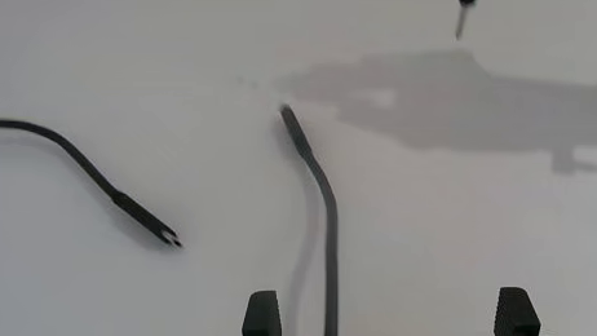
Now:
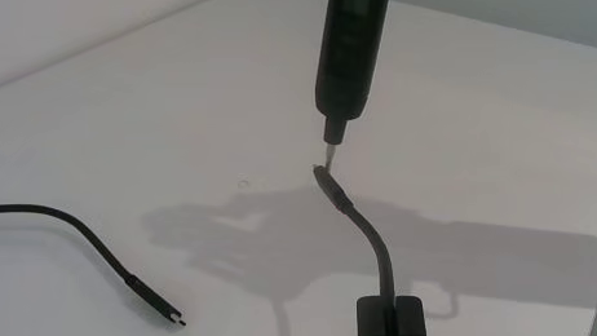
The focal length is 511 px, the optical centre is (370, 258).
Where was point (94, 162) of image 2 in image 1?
[75, 72]
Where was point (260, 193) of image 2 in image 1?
[261, 98]
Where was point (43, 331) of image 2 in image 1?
[25, 256]
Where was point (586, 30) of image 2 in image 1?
out of view
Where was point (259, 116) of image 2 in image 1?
[257, 16]
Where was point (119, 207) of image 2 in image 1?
[104, 120]
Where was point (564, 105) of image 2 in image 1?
out of view
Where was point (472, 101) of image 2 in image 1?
out of view
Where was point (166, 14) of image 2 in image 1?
out of view
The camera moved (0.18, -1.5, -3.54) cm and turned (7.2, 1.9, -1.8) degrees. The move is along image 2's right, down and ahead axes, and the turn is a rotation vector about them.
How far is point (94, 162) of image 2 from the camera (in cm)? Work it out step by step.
In image 1: (75, 72)
Lens distortion: small
Without the rotation = (75, 72) rotated by (-7.2, -1.9, 1.8) degrees = (69, 130)
Disparity in y = 130 - 162 = -32 px
Pixels from centre = 130 - 258 = -128 px
Depth = (focal length * move down - pixels from centre * move ahead) / disparity = (511 * (-1.5) - (-128) * (-3.54)) / (-32) = (-766.5 - 453.12) / (-32) = -1219.62 / (-32) = 38.1 cm
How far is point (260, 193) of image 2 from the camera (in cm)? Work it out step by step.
In image 1: (261, 98)
Lens distortion: small
Without the rotation = (261, 98) rotated by (-7.2, -1.9, 1.8) degrees = (251, 162)
Disparity in y = 162 - 193 = -31 px
Pixels from centre = 162 - 258 = -96 px
Depth = (focal length * move down - pixels from centre * move ahead) / disparity = (511 * (-1.5) - (-96) * (-3.54)) / (-31) = (-766.5 - 339.84) / (-31) = -1106.34 / (-31) = 35.7 cm
